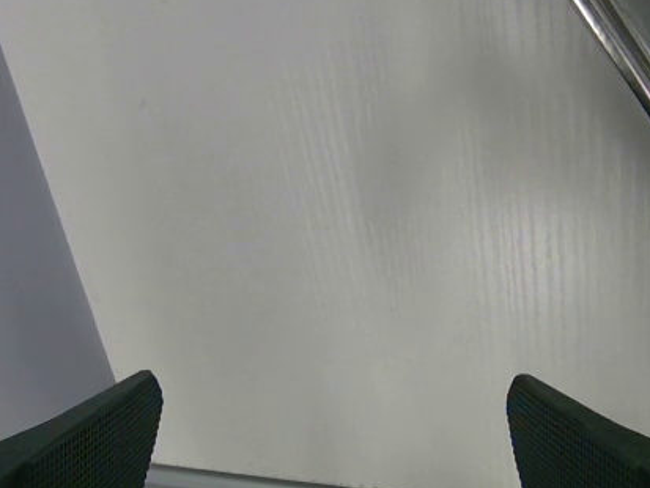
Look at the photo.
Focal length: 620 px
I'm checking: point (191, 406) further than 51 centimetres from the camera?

nope

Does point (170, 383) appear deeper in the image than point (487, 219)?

yep

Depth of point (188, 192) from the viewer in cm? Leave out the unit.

28.3

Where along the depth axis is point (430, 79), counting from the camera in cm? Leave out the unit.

22.4

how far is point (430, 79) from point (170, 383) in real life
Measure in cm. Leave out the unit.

21.0

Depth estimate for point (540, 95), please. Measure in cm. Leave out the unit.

21.2

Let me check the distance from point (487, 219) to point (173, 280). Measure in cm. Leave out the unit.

15.6

